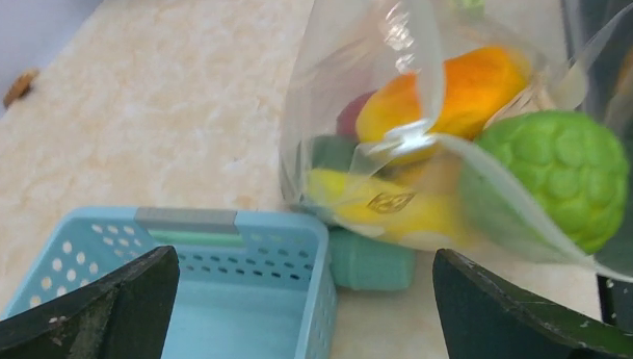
Query: How far into the scene is the bag at column 436, row 108, counting from the camera?
Result: 6.4 inches.
Query: Where along the depth axis is the point at column 139, row 20, counting from the camera?
Result: 27.9 inches.
Query: Which is nearer to us in this shot, the point at column 195, row 227 or the light green bumpy fruit at column 562, row 172?
Result: The light green bumpy fruit at column 562, row 172.
